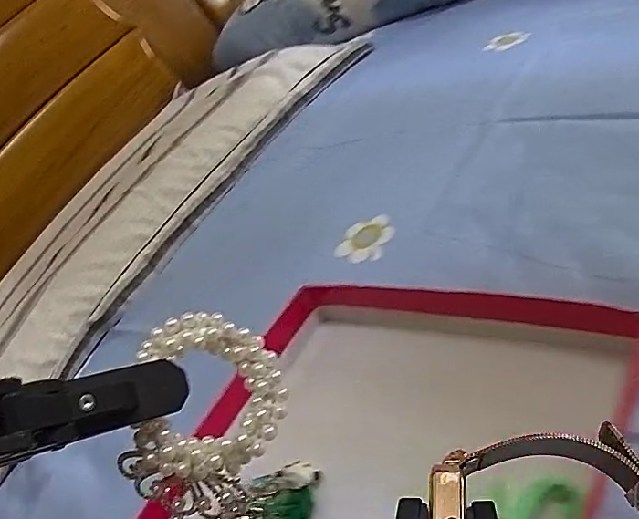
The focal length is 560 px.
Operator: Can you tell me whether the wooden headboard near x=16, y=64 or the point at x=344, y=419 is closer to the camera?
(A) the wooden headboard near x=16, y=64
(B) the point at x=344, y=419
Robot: B
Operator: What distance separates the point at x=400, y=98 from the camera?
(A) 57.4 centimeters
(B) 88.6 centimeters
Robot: A
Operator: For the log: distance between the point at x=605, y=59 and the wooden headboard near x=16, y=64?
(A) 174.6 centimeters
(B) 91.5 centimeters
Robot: B
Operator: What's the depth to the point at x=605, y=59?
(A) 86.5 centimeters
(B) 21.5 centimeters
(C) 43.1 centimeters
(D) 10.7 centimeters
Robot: C
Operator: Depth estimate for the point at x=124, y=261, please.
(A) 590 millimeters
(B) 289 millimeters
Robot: A
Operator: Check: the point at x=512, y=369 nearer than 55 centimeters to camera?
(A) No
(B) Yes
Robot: B
